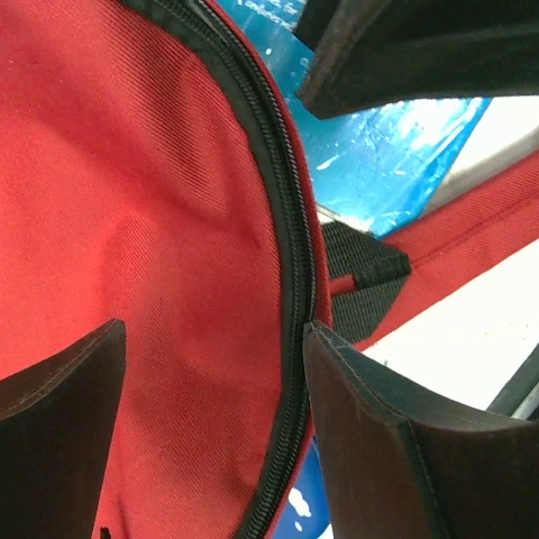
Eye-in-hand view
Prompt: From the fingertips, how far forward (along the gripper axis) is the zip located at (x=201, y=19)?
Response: 6.0cm

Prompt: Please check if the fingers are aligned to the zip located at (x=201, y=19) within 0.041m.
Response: no

